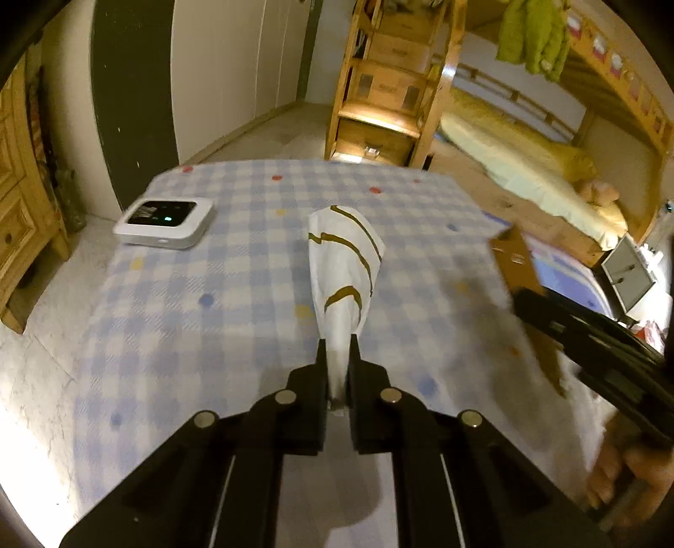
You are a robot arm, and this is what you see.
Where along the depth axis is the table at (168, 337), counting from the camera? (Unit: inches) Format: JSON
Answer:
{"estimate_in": 5.5}
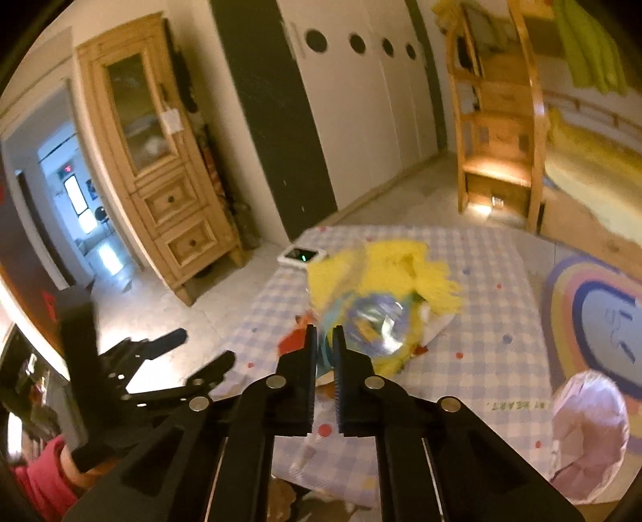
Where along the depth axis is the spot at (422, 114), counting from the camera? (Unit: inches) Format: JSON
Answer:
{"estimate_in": 68.4}
